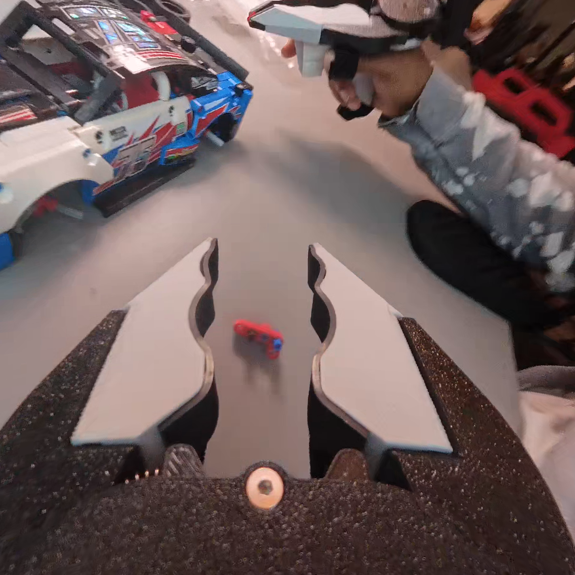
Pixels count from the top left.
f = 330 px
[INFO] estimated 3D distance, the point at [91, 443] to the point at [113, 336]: 0.030 meters
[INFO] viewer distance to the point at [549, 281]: 0.400 meters
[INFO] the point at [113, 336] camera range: 0.083 meters
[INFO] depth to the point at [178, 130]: 0.231 meters
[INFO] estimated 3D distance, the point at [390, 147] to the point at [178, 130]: 0.369 meters
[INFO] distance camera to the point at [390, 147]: 0.499 meters
